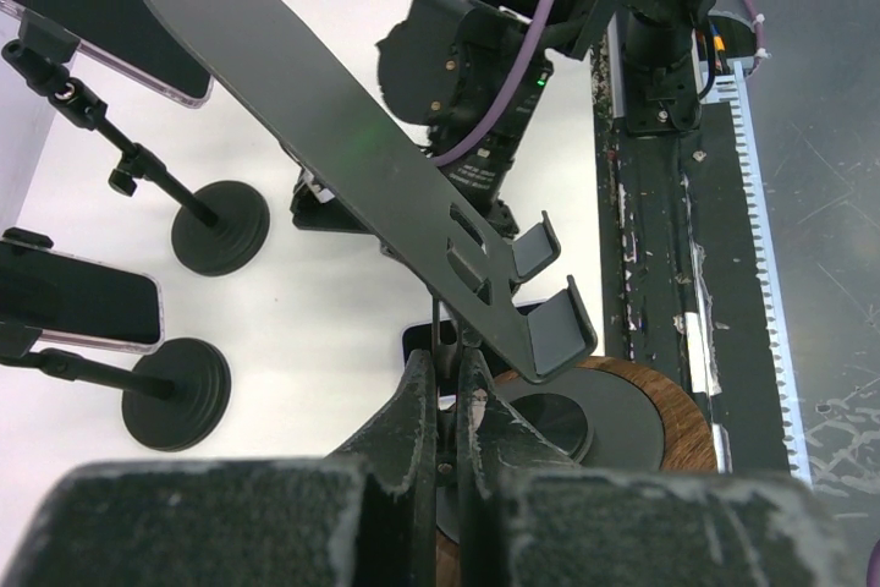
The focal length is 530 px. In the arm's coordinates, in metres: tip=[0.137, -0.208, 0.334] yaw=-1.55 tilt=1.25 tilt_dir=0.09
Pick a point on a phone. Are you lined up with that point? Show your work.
Phone: pixel (0, 281)
Spot straight below the gripper: (539, 450)
Error right in the picture ≈ -0.319 m
Error up in the picture ≈ 0.096 m
Picture right, in the arm's axes = (cos(yaw), sin(yaw)) = (cos(-1.55), sin(-1.55)) = (0.021, -1.000)
Picture up, in the arm's axes = (-sin(yaw), cos(yaw)) = (1.000, 0.021)
Move = error right × picture right + error up × picture up = -0.319 × (0.021, -1.000) + 0.096 × (1.000, 0.021) = (0.089, 0.321) m
Target = tip + move = (0.137, -0.208) + (0.089, 0.321) = (0.226, 0.113) m
Distance to move = √(0.089² + 0.321²) = 0.333 m
Lined up (within 0.02 m)? 0.333 ≥ 0.02, so no
